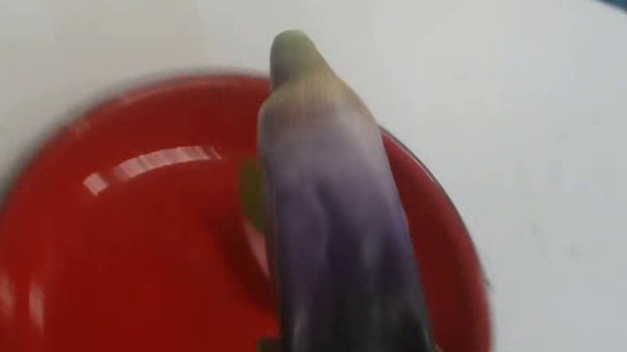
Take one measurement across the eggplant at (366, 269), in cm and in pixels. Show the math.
True size ≈ 2.5 cm
Edge pixels: (277, 288), (415, 260)
Size in the image = √((415 − 277)² + (288 − 260)²) = 141 px
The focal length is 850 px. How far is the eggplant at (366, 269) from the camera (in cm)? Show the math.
Distance = focal length × true size / size in the image = 850 × 2.5 / 141 = 15.1 cm
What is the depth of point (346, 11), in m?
0.51
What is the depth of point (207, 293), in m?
0.42
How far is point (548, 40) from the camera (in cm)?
53.7
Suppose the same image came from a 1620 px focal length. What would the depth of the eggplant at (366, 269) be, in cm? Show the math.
Distance = focal length × true size / size in the image = 1620 × 2.5 / 141 = 28.7 cm
